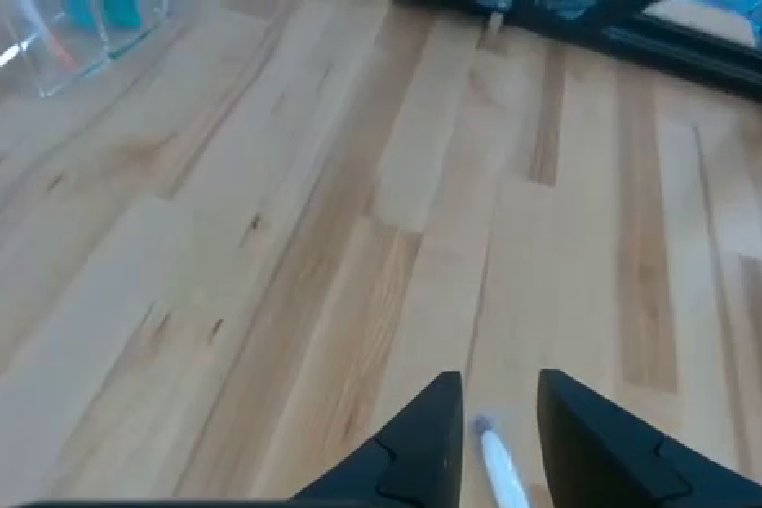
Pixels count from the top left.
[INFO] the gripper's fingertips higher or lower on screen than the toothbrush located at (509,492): higher
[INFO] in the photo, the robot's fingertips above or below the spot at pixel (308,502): above
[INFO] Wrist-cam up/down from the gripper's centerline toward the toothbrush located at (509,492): down
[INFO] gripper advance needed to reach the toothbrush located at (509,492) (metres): 0.117
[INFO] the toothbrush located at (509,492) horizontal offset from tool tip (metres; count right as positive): +0.016
